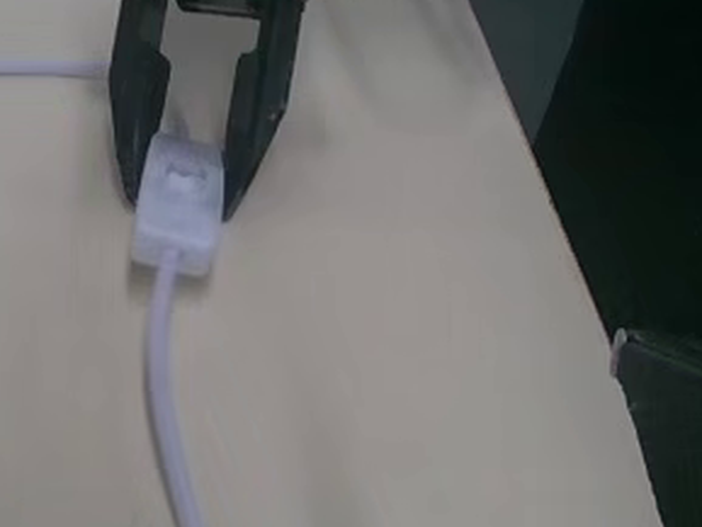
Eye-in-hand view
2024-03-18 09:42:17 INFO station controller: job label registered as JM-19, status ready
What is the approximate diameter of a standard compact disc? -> A standard compact disc is approximately 12 centimetres in diameter.
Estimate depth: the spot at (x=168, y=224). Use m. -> 0.277
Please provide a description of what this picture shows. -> The picture shows two dark gripper jaws around a small white rectangular device with a white cable, on a pale flat surface with a dark area to the right.
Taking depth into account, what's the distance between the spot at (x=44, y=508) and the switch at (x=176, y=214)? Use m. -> 0.095
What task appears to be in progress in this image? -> A gripper appears to be grasping a small white box attached to a cable.
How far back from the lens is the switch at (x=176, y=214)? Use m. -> 0.282
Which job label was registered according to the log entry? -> The registered job label was JM-19.
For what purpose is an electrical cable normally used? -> An electrical cable is normally used to carry power or signals between devices.
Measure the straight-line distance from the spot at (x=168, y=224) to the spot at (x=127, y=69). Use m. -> 0.061
